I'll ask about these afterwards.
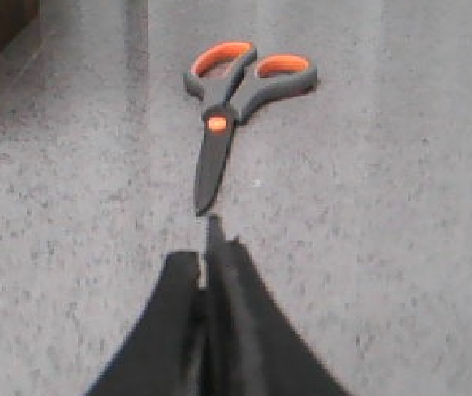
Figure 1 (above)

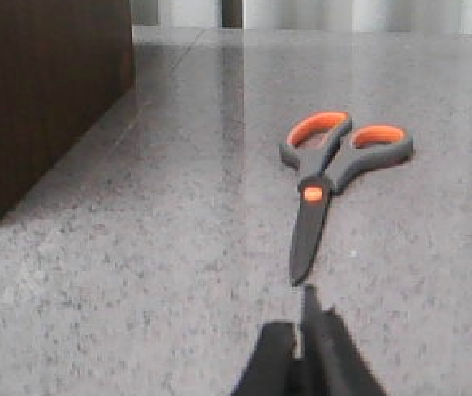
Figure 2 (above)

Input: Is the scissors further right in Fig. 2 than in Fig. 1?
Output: Yes.
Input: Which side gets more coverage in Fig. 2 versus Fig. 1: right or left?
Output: Left.
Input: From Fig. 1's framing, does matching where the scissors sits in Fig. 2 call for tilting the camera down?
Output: No.
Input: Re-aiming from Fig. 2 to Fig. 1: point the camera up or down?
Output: Down.
